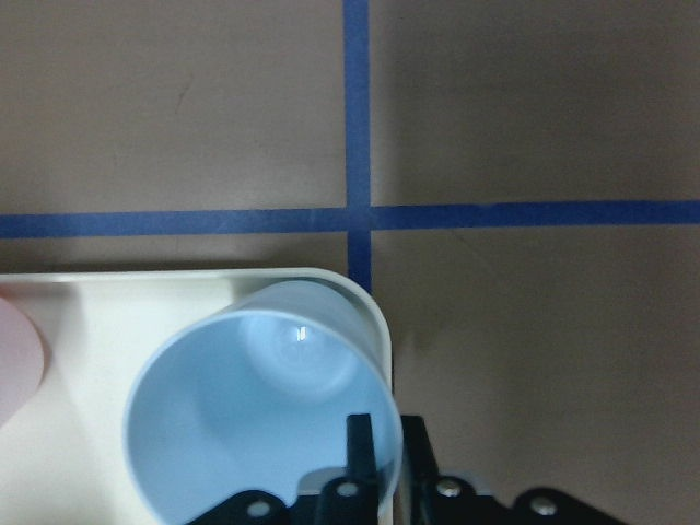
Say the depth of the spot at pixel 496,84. I'd say 7.9 in.
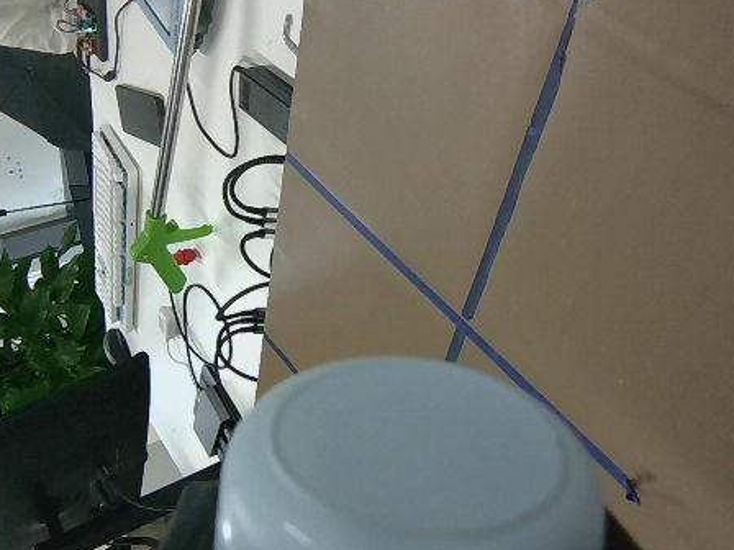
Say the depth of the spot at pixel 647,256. I'd say 16.6 in.
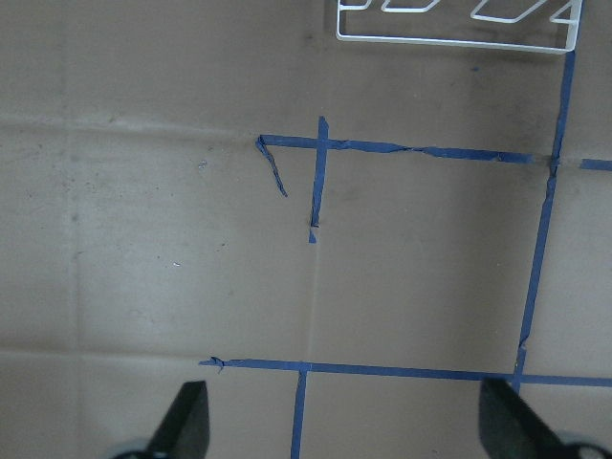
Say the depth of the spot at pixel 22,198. I'd say 17.6 in.
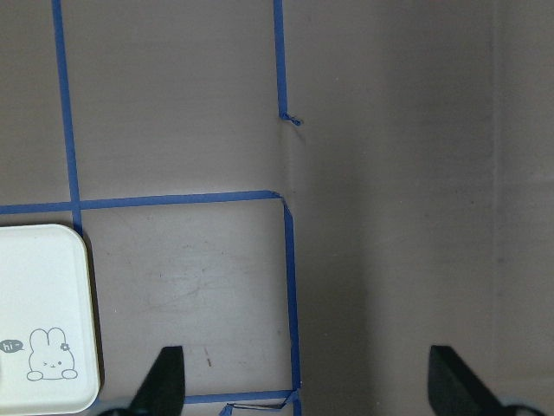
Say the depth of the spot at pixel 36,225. I'd say 17.7 in.
